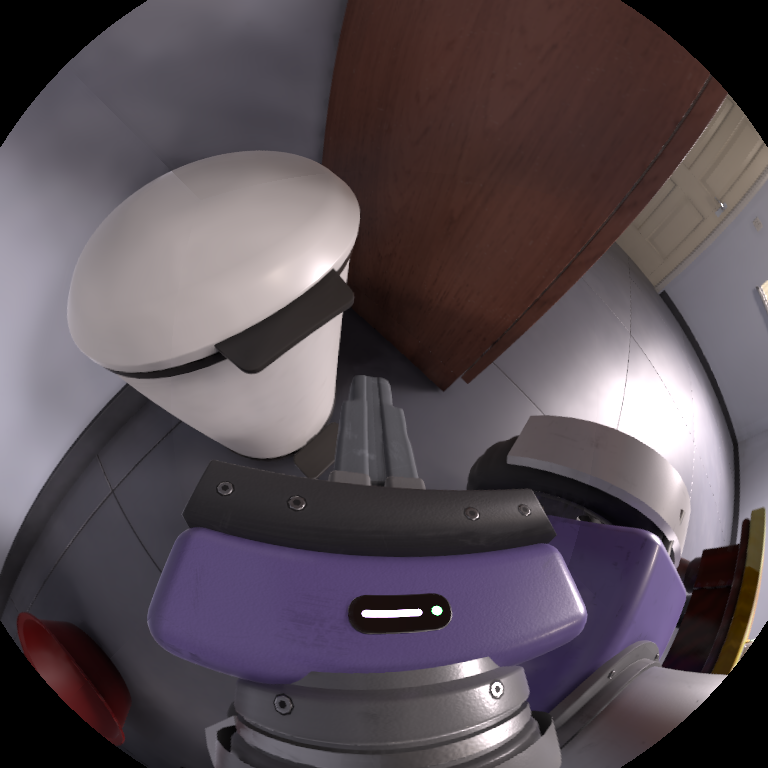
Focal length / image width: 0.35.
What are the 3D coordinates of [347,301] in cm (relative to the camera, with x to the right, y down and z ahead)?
(-1.9, -4.2, 13.4)

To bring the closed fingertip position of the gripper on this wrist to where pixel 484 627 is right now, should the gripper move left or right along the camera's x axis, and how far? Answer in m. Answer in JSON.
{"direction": "right", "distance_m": 0.028}

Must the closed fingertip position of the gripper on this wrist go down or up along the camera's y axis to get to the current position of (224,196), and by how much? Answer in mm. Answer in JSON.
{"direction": "up", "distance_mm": 117}

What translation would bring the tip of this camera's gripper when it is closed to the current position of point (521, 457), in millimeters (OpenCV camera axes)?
(143, 63, 82)

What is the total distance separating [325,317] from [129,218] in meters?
0.16

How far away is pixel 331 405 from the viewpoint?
1.408 ft

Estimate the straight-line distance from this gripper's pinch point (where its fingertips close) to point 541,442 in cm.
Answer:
18.9

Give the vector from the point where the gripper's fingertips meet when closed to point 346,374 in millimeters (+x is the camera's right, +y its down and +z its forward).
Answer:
(-61, -26, 356)

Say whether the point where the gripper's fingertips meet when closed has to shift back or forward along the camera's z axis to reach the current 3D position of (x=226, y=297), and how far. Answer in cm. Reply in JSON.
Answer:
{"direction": "back", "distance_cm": 4.6}

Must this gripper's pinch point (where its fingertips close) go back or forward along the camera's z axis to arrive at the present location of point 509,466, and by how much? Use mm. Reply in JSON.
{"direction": "forward", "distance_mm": 117}

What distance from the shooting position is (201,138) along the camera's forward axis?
0.17 meters

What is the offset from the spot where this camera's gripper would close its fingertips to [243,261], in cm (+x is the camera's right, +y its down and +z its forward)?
(-5.8, -6.7, -4.3)

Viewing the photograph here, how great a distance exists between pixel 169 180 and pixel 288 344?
17.5cm

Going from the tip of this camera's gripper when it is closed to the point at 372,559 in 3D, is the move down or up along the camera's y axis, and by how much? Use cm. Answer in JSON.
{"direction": "down", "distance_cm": 2.8}

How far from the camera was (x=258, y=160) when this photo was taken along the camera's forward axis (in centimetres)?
13.8

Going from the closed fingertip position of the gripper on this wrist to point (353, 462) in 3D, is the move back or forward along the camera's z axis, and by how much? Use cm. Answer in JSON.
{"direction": "back", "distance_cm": 6.8}

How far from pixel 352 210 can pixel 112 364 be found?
17.7cm

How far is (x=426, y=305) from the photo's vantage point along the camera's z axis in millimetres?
412

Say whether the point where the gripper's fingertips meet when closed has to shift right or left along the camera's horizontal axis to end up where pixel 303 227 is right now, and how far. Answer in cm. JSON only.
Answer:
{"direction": "left", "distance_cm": 3.5}

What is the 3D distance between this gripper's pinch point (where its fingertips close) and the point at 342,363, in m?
0.37
